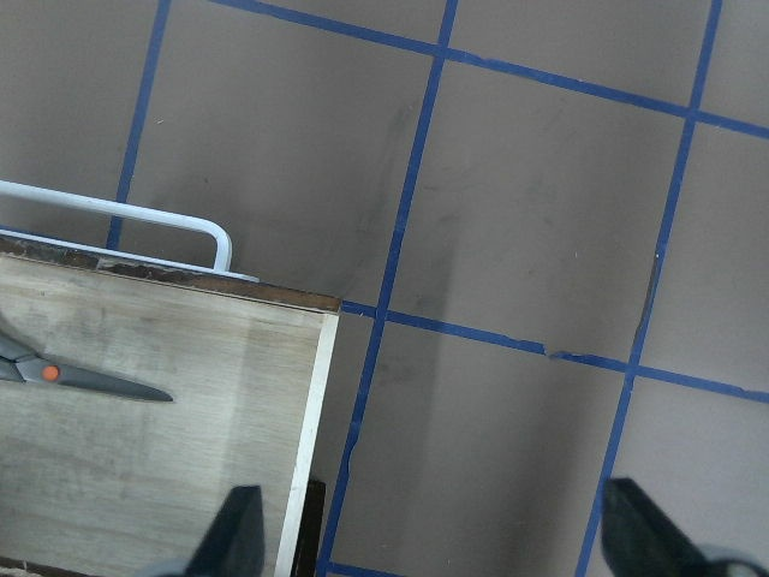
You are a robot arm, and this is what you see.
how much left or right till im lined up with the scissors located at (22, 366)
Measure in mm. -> About 259 mm to the left.
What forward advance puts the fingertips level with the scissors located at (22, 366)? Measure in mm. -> Roughly 214 mm ahead of the tips.
